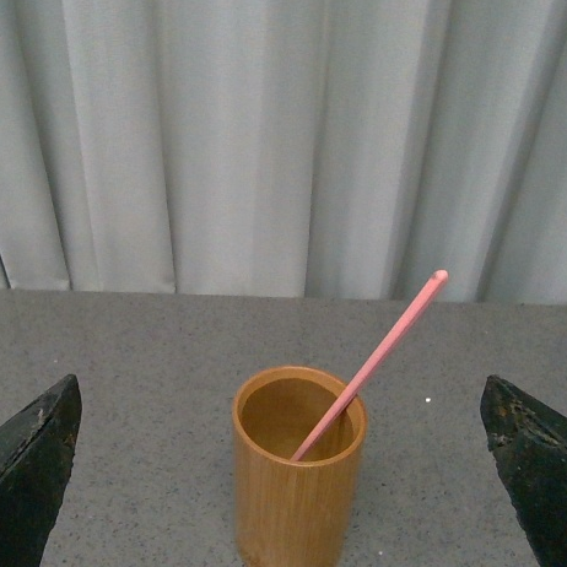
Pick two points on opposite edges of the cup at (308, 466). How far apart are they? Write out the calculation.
Physical size ≈ 7.3 cm
Edges: (235, 466), (357, 466)
Size in pixels = 357 - 235 = 122 px
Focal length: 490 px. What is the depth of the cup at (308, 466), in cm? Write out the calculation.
Depth = focal length × physical size / size in pixels = 490 × 7.3 / 122 = 29.3 cm
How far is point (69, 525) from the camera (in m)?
0.369
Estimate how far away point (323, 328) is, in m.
0.581
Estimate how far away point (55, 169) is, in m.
0.585
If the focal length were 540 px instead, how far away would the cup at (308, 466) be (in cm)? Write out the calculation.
Depth = focal length × physical size / size in pixels = 540 × 7.3 / 122 = 32.3 cm
